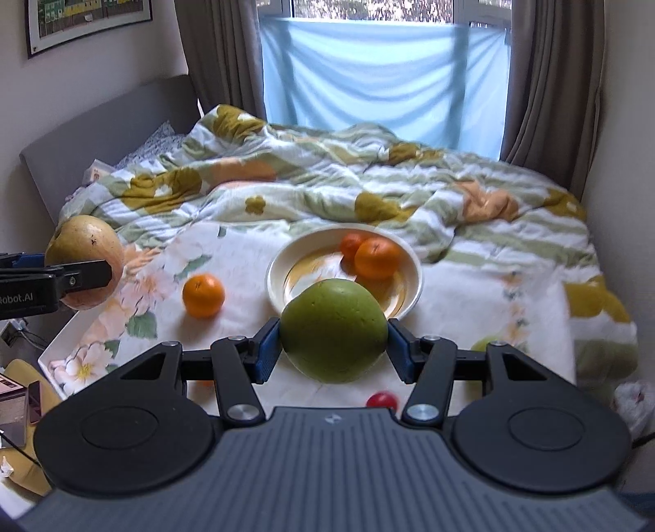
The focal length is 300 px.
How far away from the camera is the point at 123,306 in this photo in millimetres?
384

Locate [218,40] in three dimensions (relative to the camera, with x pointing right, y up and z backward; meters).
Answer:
(-0.583, 1.097, -1.225)

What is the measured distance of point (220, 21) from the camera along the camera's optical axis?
1165 mm

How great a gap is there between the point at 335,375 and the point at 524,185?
1.139m

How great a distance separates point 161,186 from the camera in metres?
1.003

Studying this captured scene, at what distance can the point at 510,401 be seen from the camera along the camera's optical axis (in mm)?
54

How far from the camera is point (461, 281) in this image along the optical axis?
406 millimetres

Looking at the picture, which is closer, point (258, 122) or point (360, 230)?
point (360, 230)

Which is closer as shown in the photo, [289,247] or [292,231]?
[289,247]

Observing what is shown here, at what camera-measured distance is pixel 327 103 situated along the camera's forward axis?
4.986 ft

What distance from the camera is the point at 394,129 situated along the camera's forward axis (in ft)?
4.855

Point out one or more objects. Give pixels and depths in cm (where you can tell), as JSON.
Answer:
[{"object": "blue sheet", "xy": [381, 78], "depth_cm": 134.3}, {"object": "loose orange", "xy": [204, 296], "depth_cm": 35.2}, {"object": "floral-clothed table", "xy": [471, 303], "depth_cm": 37.1}, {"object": "green fruit", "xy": [334, 332], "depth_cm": 11.4}, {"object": "rumpled flowered quilt", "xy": [328, 172], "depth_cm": 100.2}, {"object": "small red fruit", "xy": [383, 400]}]

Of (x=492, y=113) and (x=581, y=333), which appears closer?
(x=581, y=333)

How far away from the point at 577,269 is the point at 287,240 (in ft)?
2.441

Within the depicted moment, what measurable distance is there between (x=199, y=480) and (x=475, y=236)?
2.835 feet

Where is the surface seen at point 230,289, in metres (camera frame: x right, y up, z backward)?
(-0.142, -0.053, -0.413)

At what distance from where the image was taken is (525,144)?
43.81 inches

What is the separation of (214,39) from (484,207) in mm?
1509
